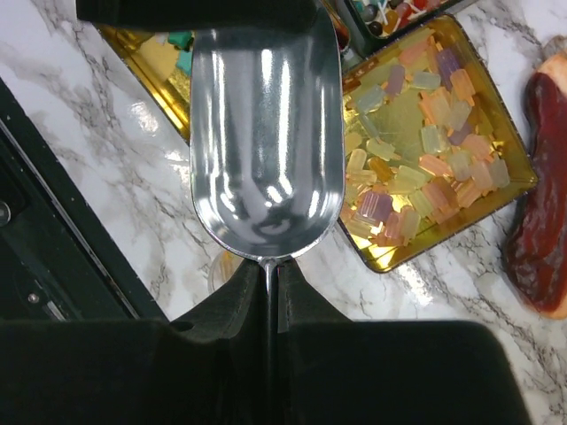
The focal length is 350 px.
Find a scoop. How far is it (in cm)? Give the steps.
Position in the image: (267, 142)
Opposite edges: (192, 191), (343, 186)
Size in pixels = √((343 − 192)² + (191 − 186)²) = 151 px
Real size ≈ 5.5 cm
Distance = focal length × real size / size in pixels = 350 × 5.5 / 151 = 12.7 cm
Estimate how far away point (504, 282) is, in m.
0.364
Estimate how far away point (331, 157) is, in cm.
13.1
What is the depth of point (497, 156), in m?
0.333
